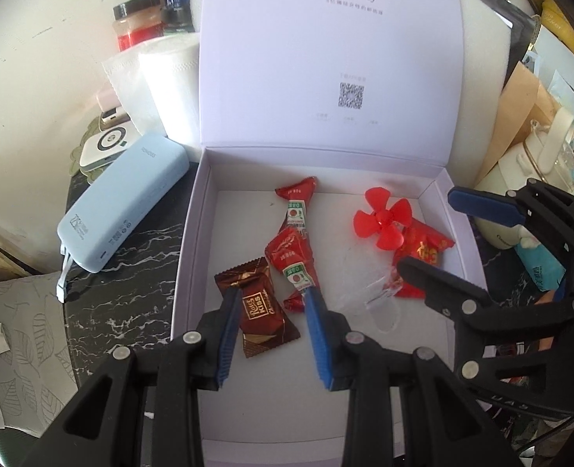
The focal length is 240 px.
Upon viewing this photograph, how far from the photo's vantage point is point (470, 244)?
0.530ft

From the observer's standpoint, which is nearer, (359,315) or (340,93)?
(340,93)

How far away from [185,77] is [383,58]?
0.15 meters

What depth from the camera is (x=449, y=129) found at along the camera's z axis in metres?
0.17

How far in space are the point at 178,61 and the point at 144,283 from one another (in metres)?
0.18

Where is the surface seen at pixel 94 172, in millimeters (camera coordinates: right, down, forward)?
(-231, -73, 213)

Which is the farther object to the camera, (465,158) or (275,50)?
(465,158)

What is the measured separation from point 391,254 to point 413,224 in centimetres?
3.4

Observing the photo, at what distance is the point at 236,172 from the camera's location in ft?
0.65

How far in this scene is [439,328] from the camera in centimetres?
17.7

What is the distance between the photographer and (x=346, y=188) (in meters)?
0.22

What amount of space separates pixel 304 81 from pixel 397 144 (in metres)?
0.09

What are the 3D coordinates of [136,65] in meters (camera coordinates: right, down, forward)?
(-0.136, -0.154, 0.146)

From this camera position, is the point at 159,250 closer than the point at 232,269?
No

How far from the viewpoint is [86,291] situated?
161mm

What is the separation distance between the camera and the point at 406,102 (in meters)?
0.16

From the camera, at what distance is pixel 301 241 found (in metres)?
0.18
